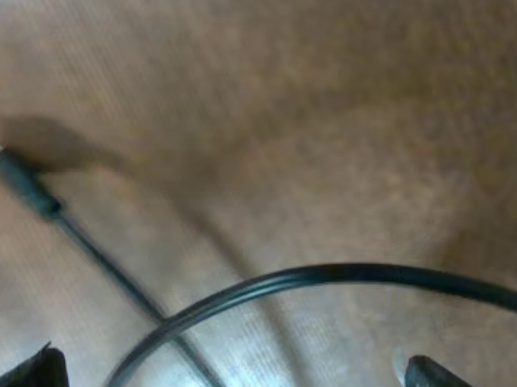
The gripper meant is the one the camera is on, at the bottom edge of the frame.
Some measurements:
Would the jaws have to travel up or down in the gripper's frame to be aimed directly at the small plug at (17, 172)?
up

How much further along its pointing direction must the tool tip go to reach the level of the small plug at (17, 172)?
1.6 inches

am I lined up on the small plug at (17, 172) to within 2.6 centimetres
nope

